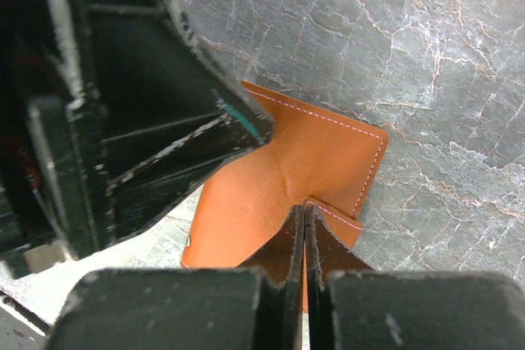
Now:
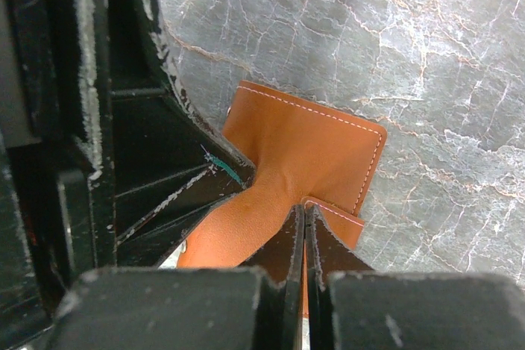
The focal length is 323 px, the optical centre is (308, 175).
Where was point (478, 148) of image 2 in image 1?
[483, 163]
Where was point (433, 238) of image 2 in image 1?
[425, 248]
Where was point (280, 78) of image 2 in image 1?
[283, 75]
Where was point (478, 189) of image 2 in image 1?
[477, 205]
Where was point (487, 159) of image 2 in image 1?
[491, 175]
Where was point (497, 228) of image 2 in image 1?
[492, 245]
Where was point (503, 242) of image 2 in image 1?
[496, 259]
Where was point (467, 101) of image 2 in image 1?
[478, 114]
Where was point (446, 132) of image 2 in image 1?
[451, 144]
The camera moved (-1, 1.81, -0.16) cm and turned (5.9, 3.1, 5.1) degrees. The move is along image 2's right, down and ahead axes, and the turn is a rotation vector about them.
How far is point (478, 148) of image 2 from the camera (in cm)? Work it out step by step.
Match in image 1: (483, 163)
Lens distortion: small
Corrected for the turn = (483, 163) rotated by (-5.9, -3.1, -5.1) degrees = (461, 182)
Disparity in y = 182 - 148 = 34 px
Pixels from centre = 182 - 175 = 7 px
Depth = (focal length * move down - pixels from centre * move ahead) / disparity = (323 * 1.81 - 7 * (-0.16)) / 34 = (584.63 - (-1.12)) / 34 = 585.75 / 34 = 17.2 cm
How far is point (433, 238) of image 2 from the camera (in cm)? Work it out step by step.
Match in image 1: (425, 248)
Lens distortion: small
Corrected for the turn = (425, 248) rotated by (-5.9, -3.1, -5.1) degrees = (416, 272)
Disparity in y = 272 - 238 = 34 px
Pixels from centre = 272 - 175 = 97 px
Depth = (focal length * move down - pixels from centre * move ahead) / disparity = (323 * 1.81 - 97 * (-0.16)) / 34 = (584.63 - (-15.52)) / 34 = 600.15 / 34 = 17.7 cm
